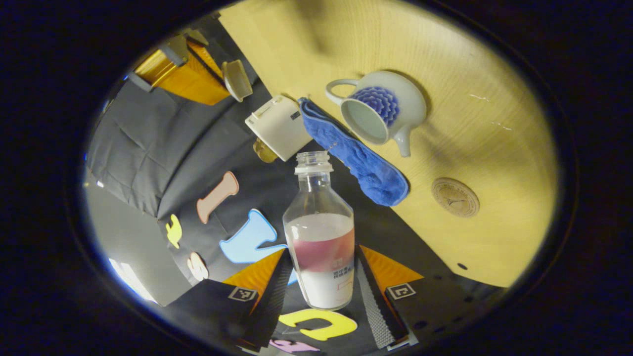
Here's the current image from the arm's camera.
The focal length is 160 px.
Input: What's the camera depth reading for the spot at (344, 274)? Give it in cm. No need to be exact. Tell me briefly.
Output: About 11 cm from the camera.
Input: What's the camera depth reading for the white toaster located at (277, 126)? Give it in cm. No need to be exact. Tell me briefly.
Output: About 43 cm from the camera.
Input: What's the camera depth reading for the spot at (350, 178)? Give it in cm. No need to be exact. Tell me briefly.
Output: About 57 cm from the camera.
